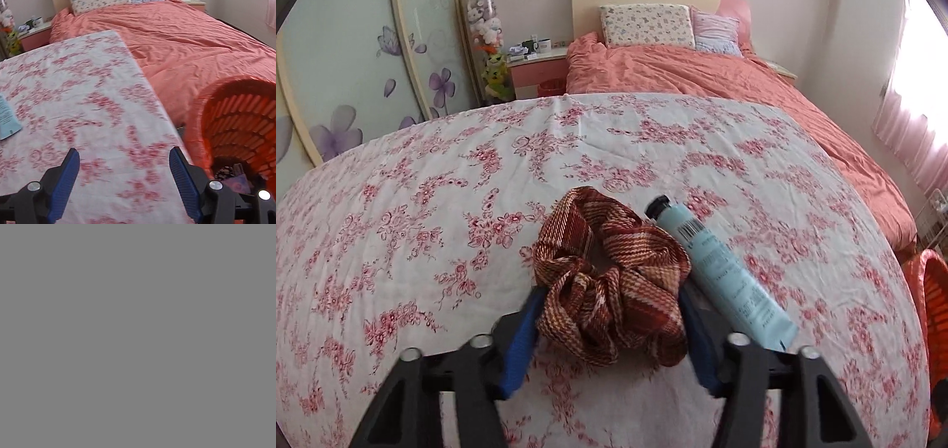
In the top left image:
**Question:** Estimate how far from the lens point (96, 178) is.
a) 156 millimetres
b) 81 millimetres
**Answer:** a

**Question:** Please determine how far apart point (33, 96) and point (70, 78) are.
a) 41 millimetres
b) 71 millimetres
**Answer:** b

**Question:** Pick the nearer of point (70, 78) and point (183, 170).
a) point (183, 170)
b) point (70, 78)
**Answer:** a

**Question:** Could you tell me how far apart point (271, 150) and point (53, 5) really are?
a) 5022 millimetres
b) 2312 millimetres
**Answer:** b

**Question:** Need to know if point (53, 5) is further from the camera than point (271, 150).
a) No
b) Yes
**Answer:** b

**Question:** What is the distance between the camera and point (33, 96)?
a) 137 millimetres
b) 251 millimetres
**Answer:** b

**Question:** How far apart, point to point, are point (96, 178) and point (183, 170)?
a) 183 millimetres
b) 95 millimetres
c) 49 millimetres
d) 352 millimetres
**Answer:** b

